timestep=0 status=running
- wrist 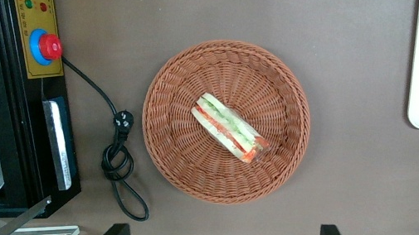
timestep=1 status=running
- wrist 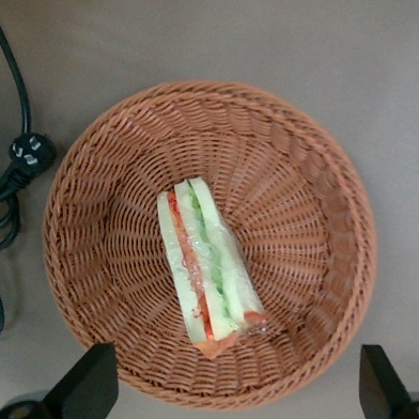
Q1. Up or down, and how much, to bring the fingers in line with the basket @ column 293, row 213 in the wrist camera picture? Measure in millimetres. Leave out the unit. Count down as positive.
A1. -19

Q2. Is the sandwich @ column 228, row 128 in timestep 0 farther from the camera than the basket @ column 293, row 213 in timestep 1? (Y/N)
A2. Y.

